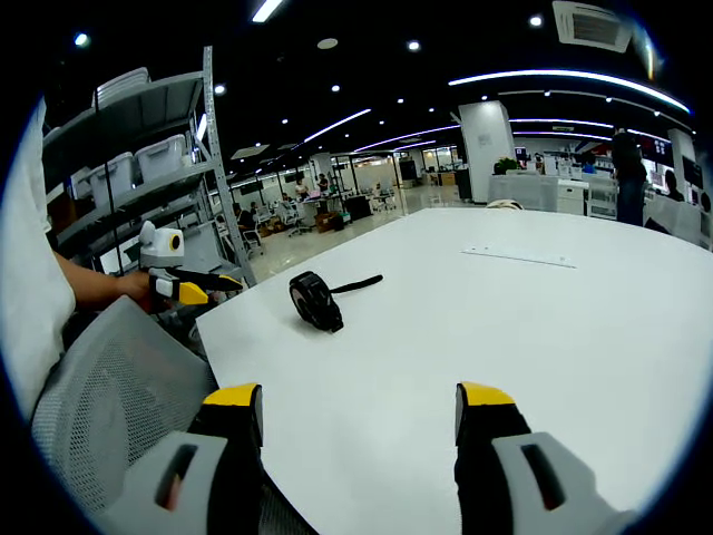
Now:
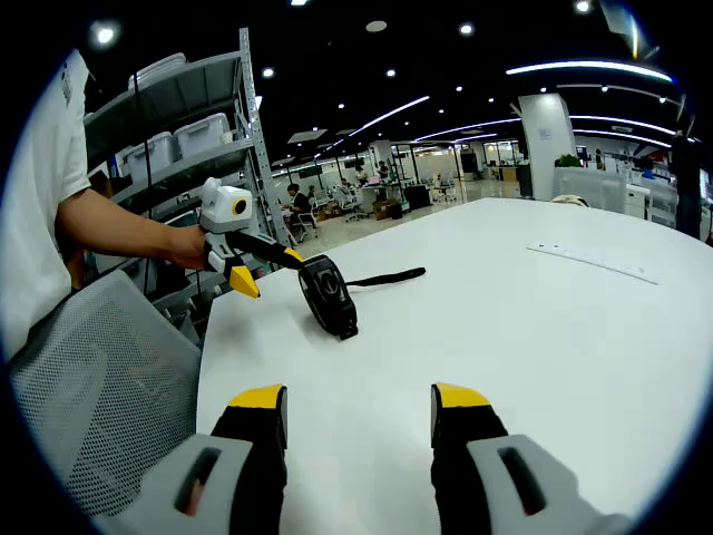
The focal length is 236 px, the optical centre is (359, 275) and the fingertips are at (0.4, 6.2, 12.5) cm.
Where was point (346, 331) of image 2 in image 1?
[336, 327]
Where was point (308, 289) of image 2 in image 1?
[302, 298]
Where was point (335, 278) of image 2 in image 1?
[324, 287]
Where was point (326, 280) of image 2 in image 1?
[319, 289]
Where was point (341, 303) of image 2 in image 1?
[328, 307]
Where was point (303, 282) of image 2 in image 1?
[297, 293]
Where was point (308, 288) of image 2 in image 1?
[302, 297]
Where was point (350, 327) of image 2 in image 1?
[338, 326]
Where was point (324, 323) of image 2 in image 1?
[319, 325]
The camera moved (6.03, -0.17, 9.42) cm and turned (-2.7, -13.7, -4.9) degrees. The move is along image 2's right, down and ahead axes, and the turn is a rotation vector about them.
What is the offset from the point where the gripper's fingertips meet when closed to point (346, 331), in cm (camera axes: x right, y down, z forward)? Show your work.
In image 1: (336, 327)
Lens distortion: small
With the camera's turn undone = (336, 327) rotated by (2.7, 13.7, 4.9) degrees = (389, 316)
Shift in x = 389 − 346 = 43 px
Pixels from centre = 389 − 359 = 30 px
Depth = (focal length × move right − pixels from centre × move ahead) ÷ shift = (236 × 6.03 − 30 × 9.42) ÷ 43 = (1423.08 − 282.6) ÷ 43 = 1140.48 ÷ 43 = 26.5 cm
Right of the camera = (x − centre x) × depth ÷ focal length = (346 − 359) × 26.5 ÷ 236 = -1.5 cm
Down from the camera = (y − centre y) × depth ÷ focal length = (331 − 275) × 26.5 ÷ 236 = 6.3 cm
From the fingertips = (right, down, depth) − fingertips = (-1.5, 6.3, 26.5) − (0.4, 6.2, 12.5) = (-1.9, 0.1, 14.0) cm
Between the fingers? no
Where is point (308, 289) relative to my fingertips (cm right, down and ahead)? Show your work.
In image 1: (302, 298)
Lens distortion: small
With the camera's turn undone = (302, 298) rotated by (2.7, 13.7, 4.9) degrees = (358, 284)
Shift in x = 358 − 308 = 50 px
Pixels from centre = 358 − 359 = -1 px
Depth = (focal length × move right − pixels from centre × move ahead) ÷ shift = (236 × 6.03 − (-1) × 9.42) ÷ 50 = (1423.08 − (-9.42)) ÷ 50 = 1432.5 ÷ 50 = 28.6 cm
Right of the camera ≈ -6.4 cm
Down from the camera ≈ 1.6 cm
From the fingertips = (right, down, depth) − fingertips = (-6.4, 1.6, 28.6) − (0.4, 6.2, 12.5) = (-6.8, -4.6, 16.1) cm
Between the fingers? no
